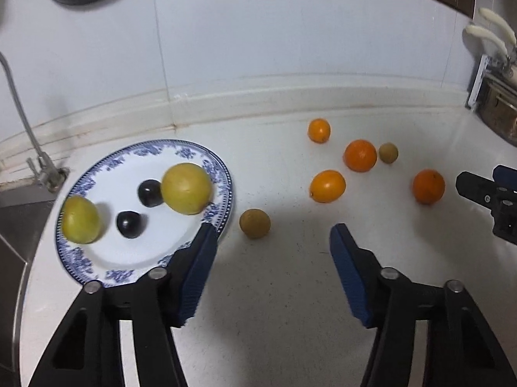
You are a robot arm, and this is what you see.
Between the yellow fruit at (186,184) and the small brownish-yellow round fruit at (255,222), the bigger one in real life is the yellow fruit.
In the image, the small brownish-yellow round fruit at (255,222) is, relative to the blue-patterned white plate at (116,259), on the right.
In this shot, the vertical image direction of the yellow fruit at (186,184) with respect to the blue-patterned white plate at (116,259) is up.
Toward the yellow fruit at (186,184), the small brownish-yellow round fruit at (255,222) needs a camera-frame move of 61 mm left, 32 mm up and 1 mm forward.
